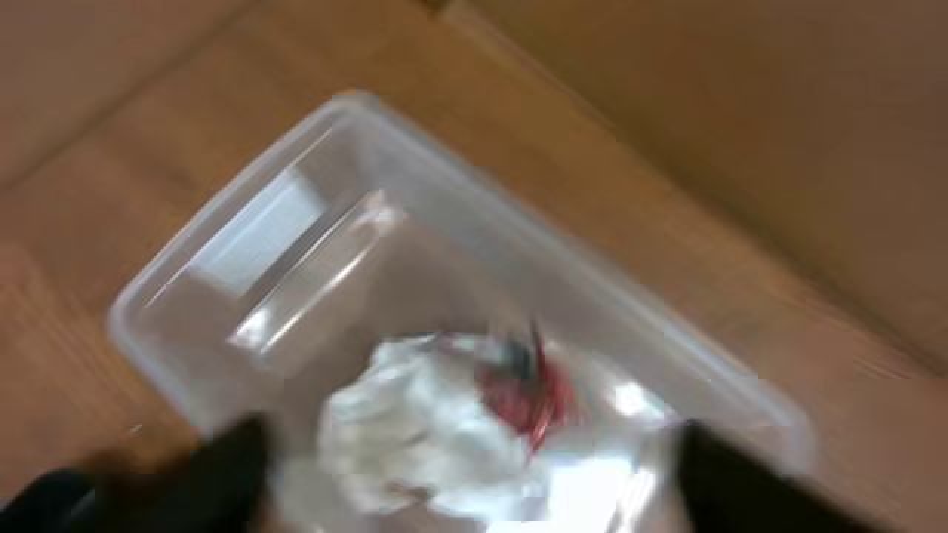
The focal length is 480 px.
Operator: What distance along the pointing axis separates the jaws from the crumpled napkin at pixel (408, 431)?
Robot: 0.16 m
Operator: What is the remaining forward travel for the fingers to reach the red wrapper at pixel (526, 400)?
Robot: 0.18 m
Operator: In this wrist-cam shot, is the red wrapper at pixel (526, 400) right of the fingers?
Robot: Yep
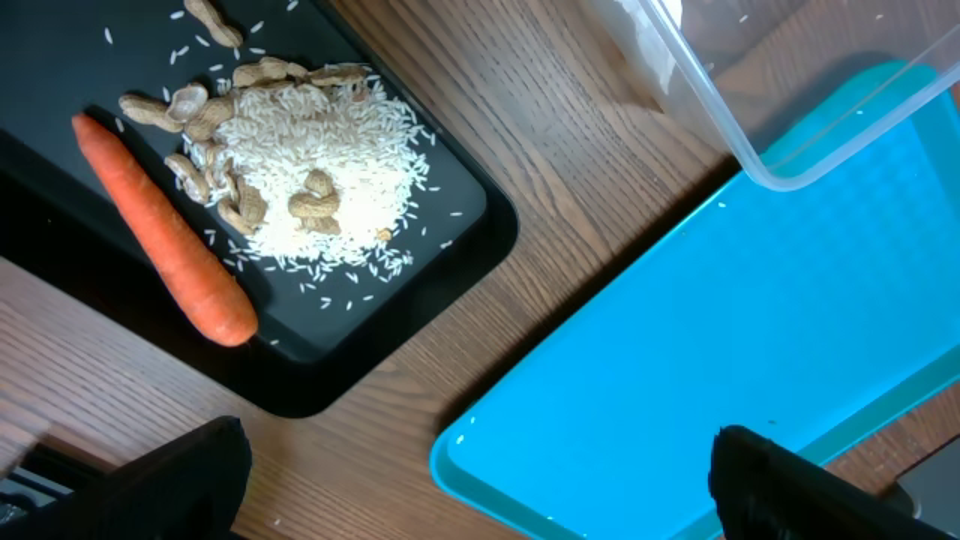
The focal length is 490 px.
Operator: What distance along the pointing axis separates the jaws from the carrot at pixel (162, 227)?
Robot: 0.16 m
Operator: In this wrist-cam shot, is the carrot at pixel (162, 227) right of the fingers?
Robot: Nope
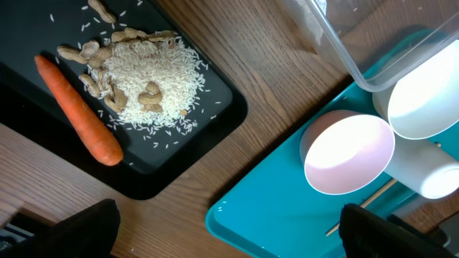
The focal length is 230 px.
Operator: What distance along the pointing axis separates the jaws from the black tray at pixel (214, 122)?
Robot: 0.20 m
Operator: In this wrist-cam shot, is the carrot at pixel (77, 108) right of the fingers?
Robot: Nope
